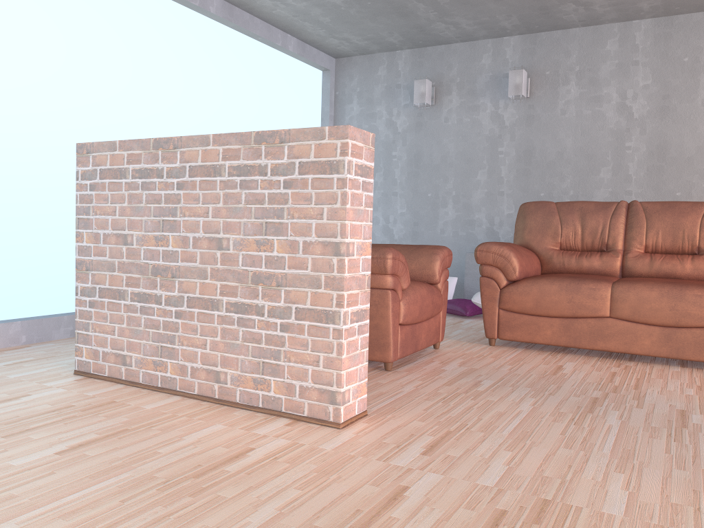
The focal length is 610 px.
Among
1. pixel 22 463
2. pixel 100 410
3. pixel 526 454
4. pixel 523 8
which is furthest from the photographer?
pixel 523 8

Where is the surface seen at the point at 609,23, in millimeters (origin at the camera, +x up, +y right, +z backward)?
(1982, 2124, -5030)

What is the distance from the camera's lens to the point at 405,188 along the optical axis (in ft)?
19.5

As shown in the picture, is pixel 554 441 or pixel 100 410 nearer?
pixel 554 441

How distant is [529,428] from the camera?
2203 millimetres

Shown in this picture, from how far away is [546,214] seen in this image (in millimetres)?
4355

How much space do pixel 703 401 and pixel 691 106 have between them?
3009mm

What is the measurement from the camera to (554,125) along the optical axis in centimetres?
527

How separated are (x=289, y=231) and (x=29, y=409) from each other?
3.84 ft

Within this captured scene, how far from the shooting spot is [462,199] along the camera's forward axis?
224 inches

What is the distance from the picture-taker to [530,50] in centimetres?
534

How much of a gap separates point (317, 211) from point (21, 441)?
3.97 ft

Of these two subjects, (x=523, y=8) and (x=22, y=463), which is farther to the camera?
(x=523, y=8)

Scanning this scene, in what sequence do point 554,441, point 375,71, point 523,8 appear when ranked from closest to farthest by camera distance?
point 554,441, point 523,8, point 375,71

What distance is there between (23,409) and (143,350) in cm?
50

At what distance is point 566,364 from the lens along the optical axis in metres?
3.36

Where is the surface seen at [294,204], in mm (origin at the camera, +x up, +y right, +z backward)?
(215, -207, -2203)

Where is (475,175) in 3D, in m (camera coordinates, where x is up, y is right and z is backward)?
(0.81, 1.14, -5.61)

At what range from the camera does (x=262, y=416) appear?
2259 millimetres

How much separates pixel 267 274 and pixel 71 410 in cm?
89

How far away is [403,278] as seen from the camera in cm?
308

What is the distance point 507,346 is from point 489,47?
9.86ft

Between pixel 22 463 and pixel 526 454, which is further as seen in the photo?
pixel 526 454
